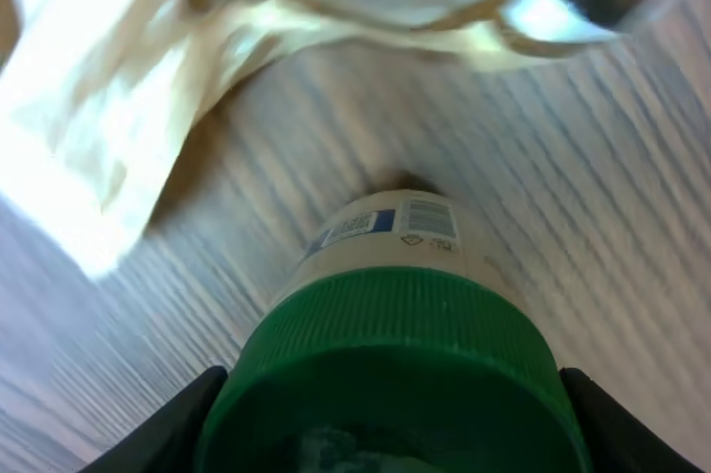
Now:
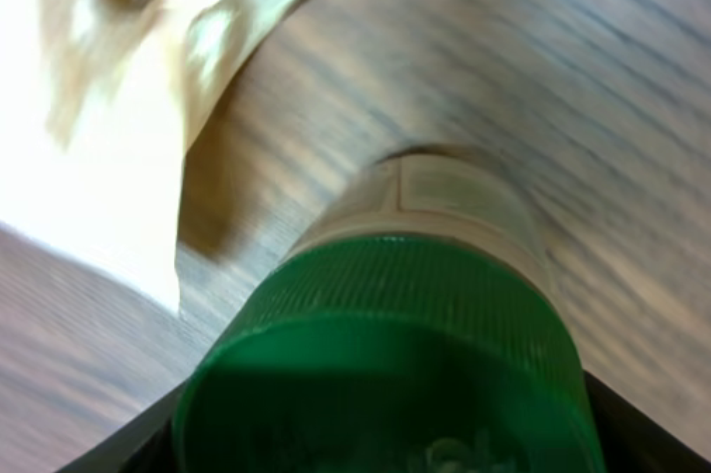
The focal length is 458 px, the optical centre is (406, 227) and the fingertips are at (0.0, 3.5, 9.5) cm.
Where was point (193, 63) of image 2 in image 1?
[222, 62]
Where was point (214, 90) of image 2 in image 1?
[223, 89]
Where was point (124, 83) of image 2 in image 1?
[158, 66]
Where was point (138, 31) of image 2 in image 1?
[191, 27]
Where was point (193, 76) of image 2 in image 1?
[217, 73]
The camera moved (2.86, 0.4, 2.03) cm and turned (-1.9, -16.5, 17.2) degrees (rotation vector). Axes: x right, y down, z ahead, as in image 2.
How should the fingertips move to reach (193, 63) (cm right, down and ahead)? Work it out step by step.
Same point in image 1: (222, 62)
Lens distortion: small
With the camera's turn undone = (222, 62) rotated by (1.9, 16.5, -17.2) degrees = (321, 98)
Shift in x = 321 - 193 = 128 px
Pixels from centre = 321 - 406 = -85 px
Depth = (focal length · move right - pixels from centre · move ahead) / shift = (458 · 2.86 - (-85) · 2.03) / 128 = (1309.88 - (-172.55)) / 128 = 1482.43 / 128 = 11.6 cm
Right of the camera = (x - centre x) · depth / focal length = (193 - 406) · 11.6 / 458 = -5.4 cm
Down from the camera = (y - centre y) · depth / focal length = (63 - 227) · 11.6 / 458 = -4.2 cm
Offset = (right, down, depth) - fingertips = (-5.4, -4.2, 11.6) - (0.0, 3.5, 9.5) = (-5.4, -7.7, 2.1) cm
Between the fingers? no
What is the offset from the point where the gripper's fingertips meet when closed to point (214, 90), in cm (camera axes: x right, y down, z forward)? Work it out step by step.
Same point in image 1: (223, 89)
Lens distortion: small
With the camera's turn undone = (223, 89) rotated by (1.9, 16.5, -17.2) degrees = (329, 121)
Shift in x = 329 - 214 = 115 px
Pixels from centre = 329 - 406 = -77 px
Depth = (focal length · move right - pixels from centre · move ahead) / shift = (458 · 2.86 - (-77) · 2.03) / 115 = (1309.88 - (-156.31)) / 115 = 1466.19 / 115 = 12.7 cm
Right of the camera = (x - centre x) · depth / focal length = (214 - 406) · 12.7 / 458 = -5.3 cm
Down from the camera = (y - centre y) · depth / focal length = (90 - 227) · 12.7 / 458 = -3.8 cm
Offset = (right, down, depth) - fingertips = (-5.3, -3.8, 12.7) - (0.0, 3.5, 9.5) = (-5.3, -7.3, 3.2) cm
Between the fingers? no
